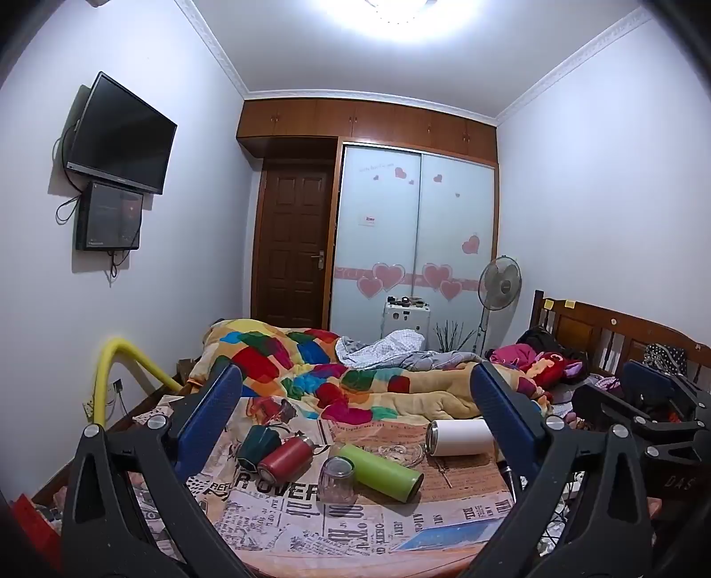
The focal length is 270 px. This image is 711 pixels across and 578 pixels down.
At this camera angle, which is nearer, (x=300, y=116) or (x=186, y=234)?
(x=186, y=234)

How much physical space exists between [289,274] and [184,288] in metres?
1.36

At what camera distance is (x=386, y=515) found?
13.46 inches

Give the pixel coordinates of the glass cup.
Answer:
(336, 480)

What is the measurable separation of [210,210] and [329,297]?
1271mm

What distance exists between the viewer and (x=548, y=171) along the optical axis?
147.3 centimetres

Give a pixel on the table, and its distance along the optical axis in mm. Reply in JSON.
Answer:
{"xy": [466, 493], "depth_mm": 377}

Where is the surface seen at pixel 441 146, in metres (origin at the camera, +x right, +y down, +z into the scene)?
(0.787, -1.298, 2.201)

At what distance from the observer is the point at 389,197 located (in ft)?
7.55

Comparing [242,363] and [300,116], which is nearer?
[242,363]

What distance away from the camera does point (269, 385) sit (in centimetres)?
82.4

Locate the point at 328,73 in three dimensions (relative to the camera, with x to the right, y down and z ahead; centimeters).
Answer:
(-22.8, -179.6, 178.3)

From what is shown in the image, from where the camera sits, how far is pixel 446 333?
2376mm

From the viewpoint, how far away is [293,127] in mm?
2158

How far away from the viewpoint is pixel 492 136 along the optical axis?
219.6 cm

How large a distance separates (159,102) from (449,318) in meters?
2.77

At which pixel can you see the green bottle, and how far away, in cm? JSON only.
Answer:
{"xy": [375, 467], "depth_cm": 40.7}

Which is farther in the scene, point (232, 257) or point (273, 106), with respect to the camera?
point (232, 257)

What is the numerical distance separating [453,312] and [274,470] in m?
2.25

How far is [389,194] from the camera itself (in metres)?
2.30
